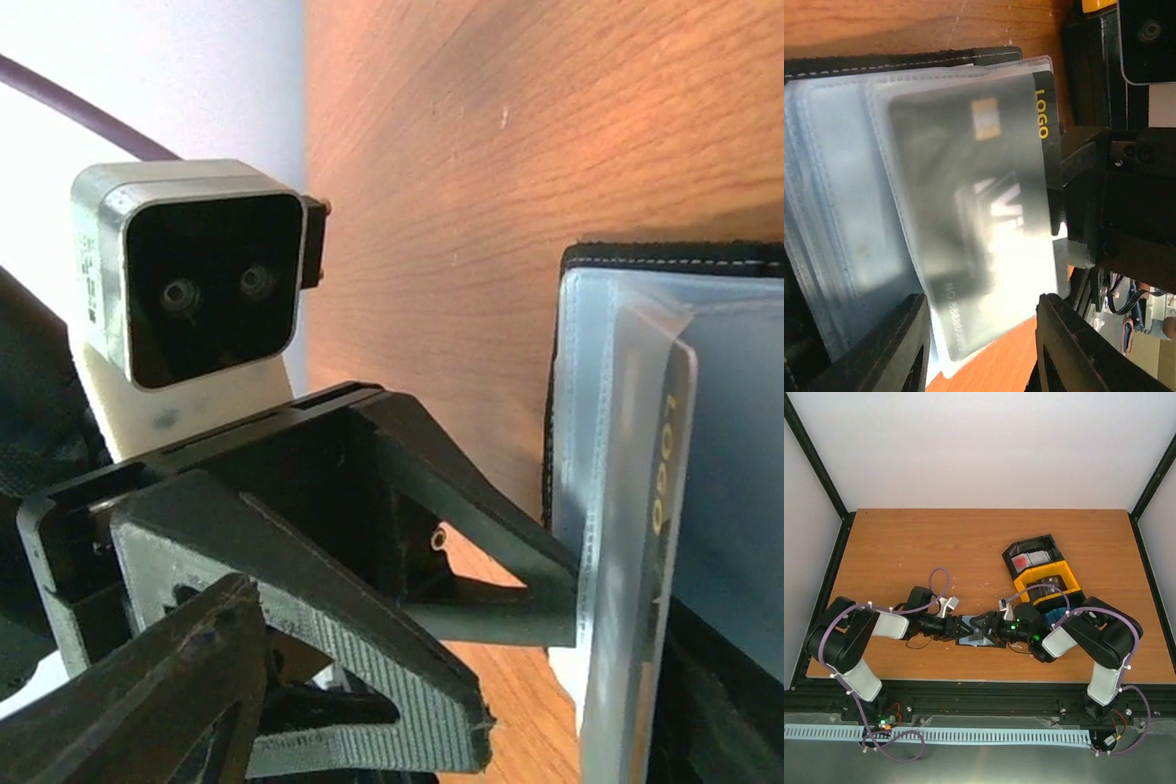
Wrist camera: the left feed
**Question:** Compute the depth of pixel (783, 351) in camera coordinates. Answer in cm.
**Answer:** Estimated at 8.7 centimeters.

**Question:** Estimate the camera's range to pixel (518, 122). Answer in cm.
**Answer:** Its depth is about 17.5 centimeters.

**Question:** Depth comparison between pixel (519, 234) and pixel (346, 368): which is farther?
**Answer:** Pixel (346, 368) is the more distant one.

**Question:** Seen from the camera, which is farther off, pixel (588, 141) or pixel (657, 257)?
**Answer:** I think pixel (588, 141).

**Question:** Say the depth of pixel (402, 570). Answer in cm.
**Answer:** Close to 16.7 centimeters.

